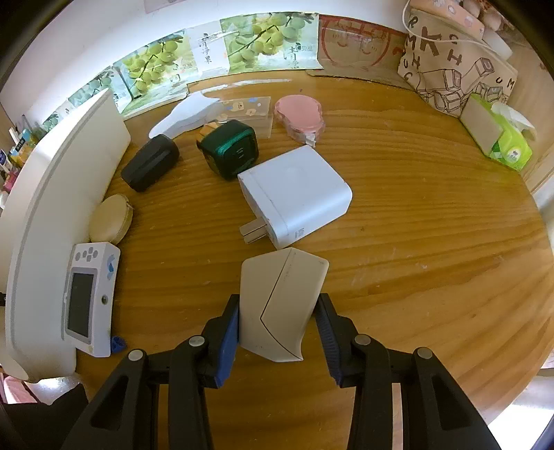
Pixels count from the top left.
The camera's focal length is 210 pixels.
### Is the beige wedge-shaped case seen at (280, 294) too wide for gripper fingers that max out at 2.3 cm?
Yep.

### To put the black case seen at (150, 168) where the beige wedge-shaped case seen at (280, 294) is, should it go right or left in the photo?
Right.

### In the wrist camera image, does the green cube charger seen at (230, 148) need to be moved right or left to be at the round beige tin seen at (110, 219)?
Left.

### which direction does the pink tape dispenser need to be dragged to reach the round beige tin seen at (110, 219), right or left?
Left.

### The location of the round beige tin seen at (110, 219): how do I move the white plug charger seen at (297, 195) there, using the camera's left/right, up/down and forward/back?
Left: 15.5 cm, down: 0.8 cm and forward: 2.0 cm.

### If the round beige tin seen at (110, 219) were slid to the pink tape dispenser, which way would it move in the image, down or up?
Up.

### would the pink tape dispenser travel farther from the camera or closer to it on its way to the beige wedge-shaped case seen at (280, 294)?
Closer.

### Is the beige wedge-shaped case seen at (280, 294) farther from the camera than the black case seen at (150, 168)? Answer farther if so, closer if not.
Closer.

